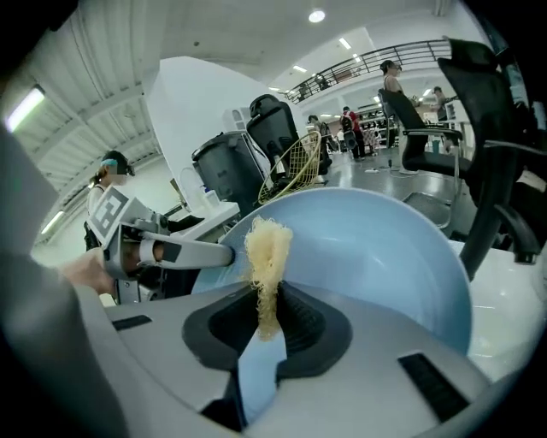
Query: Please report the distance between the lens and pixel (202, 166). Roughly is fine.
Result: about 47 in
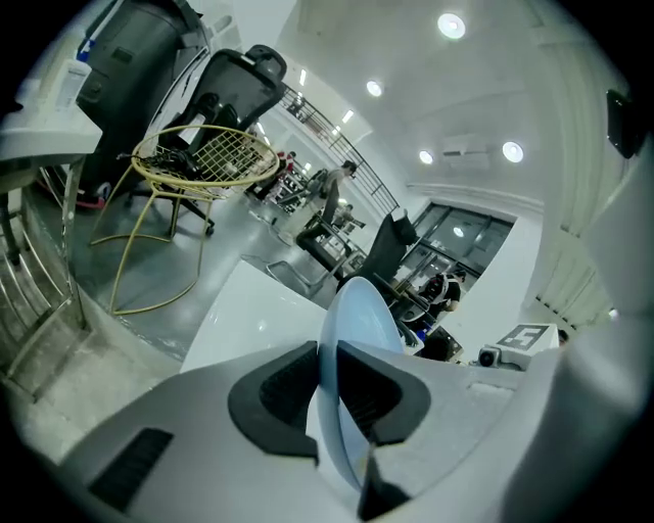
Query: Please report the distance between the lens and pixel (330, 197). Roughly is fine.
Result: about 46 in
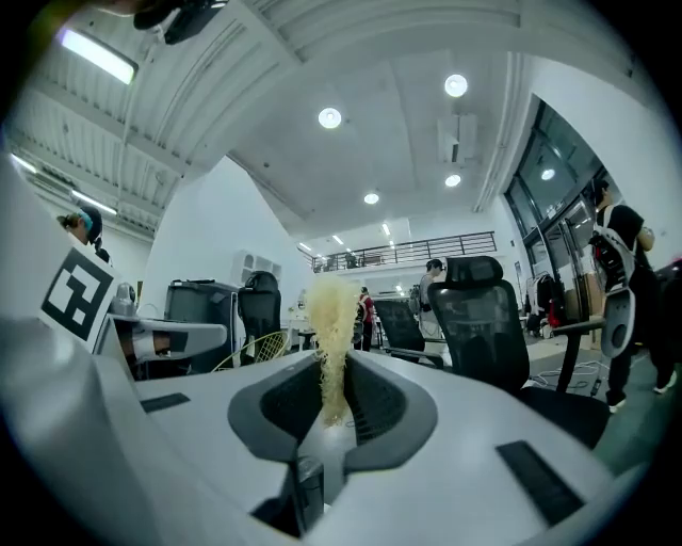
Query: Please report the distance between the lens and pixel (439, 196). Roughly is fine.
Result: about 195 in
